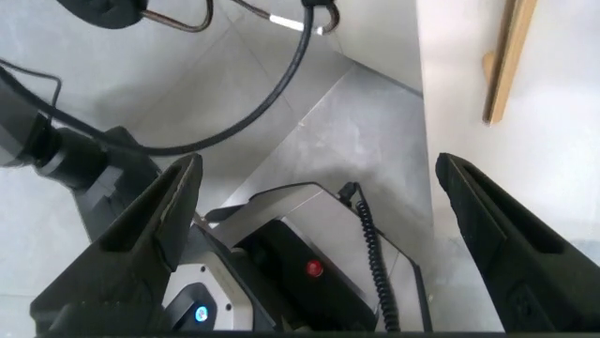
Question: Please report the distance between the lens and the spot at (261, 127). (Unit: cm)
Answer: 90.9

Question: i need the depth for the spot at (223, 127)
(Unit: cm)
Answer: 83.2

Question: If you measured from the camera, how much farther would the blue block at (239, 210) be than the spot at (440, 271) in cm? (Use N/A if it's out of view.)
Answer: N/A

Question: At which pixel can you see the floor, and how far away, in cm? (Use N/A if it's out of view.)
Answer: (352, 133), 90.5 cm

